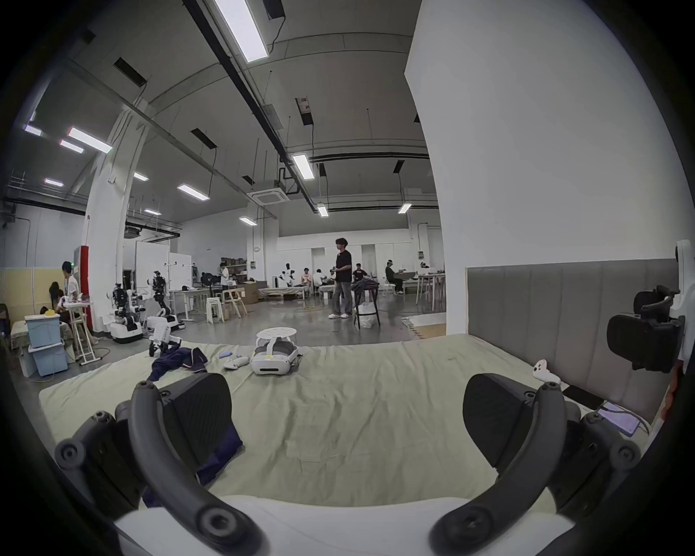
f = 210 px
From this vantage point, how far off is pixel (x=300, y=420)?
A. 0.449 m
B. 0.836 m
A. 0.449 m
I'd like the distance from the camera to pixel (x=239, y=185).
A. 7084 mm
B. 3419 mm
A. 7084 mm
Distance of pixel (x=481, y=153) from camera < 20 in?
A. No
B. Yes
A. No
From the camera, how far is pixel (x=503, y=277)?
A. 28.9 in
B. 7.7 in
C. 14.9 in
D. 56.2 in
A. 28.9 in
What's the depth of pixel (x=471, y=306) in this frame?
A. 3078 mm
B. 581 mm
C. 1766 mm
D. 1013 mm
D. 1013 mm
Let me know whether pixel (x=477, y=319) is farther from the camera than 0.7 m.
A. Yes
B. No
A. Yes
